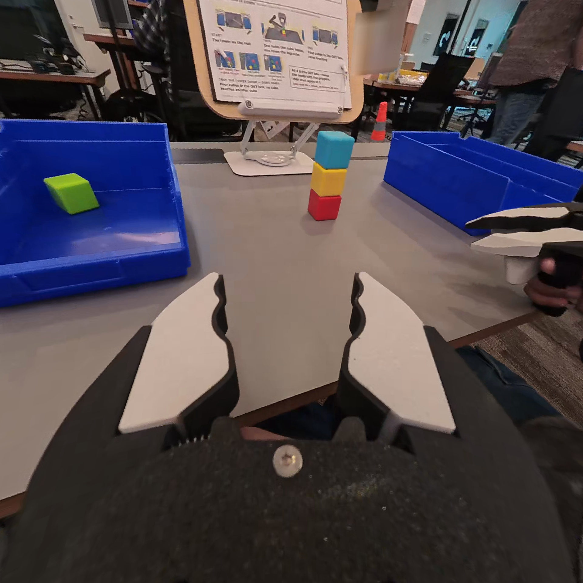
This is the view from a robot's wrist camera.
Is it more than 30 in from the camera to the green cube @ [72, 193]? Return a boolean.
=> false
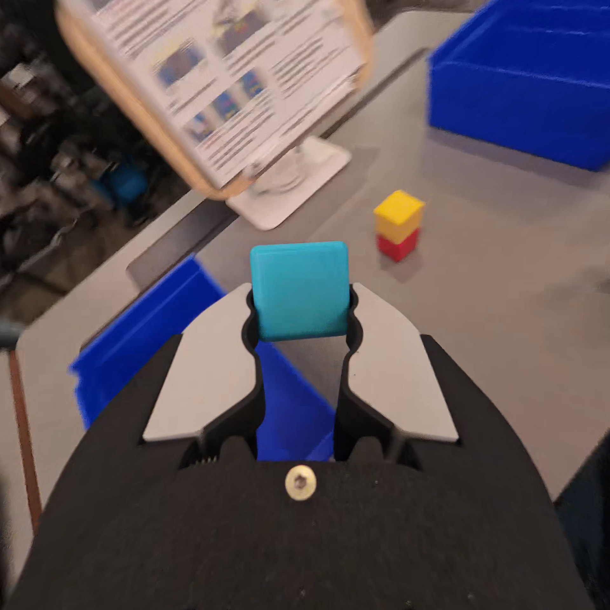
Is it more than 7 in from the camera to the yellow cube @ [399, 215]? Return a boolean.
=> true
